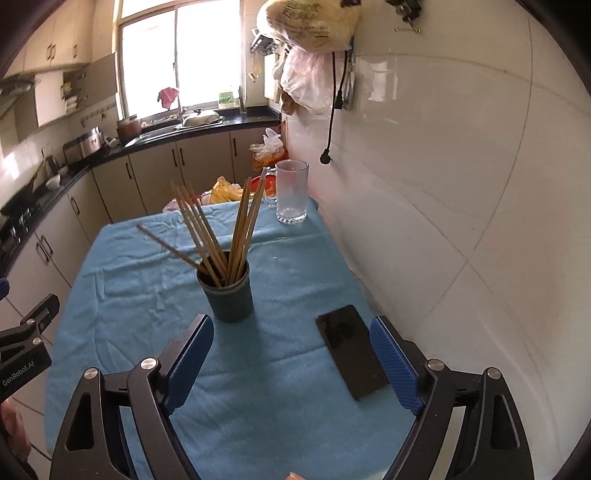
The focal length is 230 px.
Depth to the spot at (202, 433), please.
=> The spot at (202, 433) lies at roughly 22.7 centimeters from the camera.
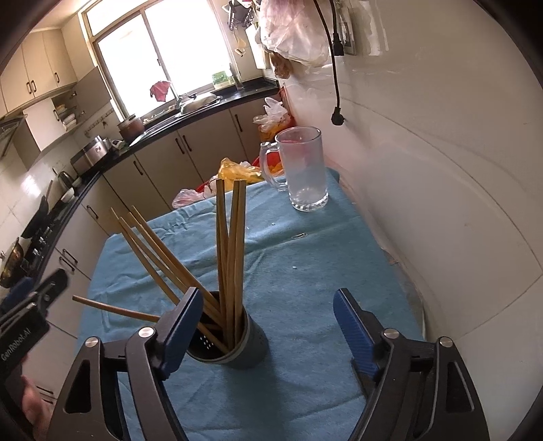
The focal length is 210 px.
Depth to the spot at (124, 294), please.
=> The spot at (124, 294) lies at roughly 37.1 centimeters from the camera.
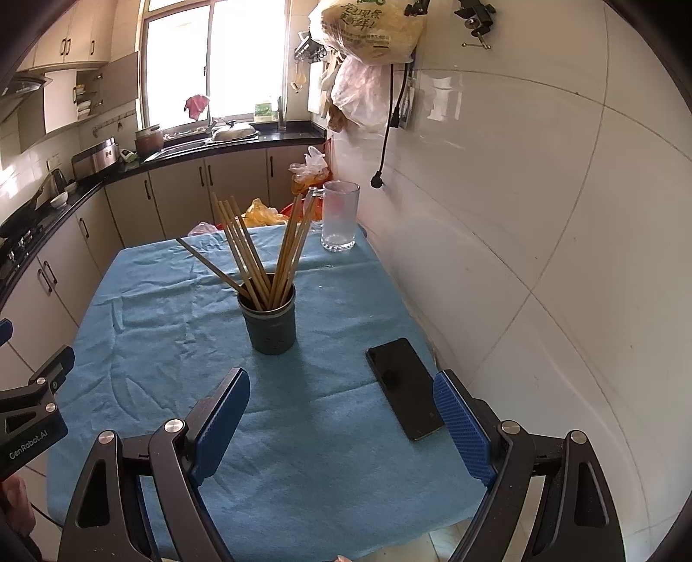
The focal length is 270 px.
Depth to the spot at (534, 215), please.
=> The spot at (534, 215) lies at roughly 29.1 centimeters from the camera.
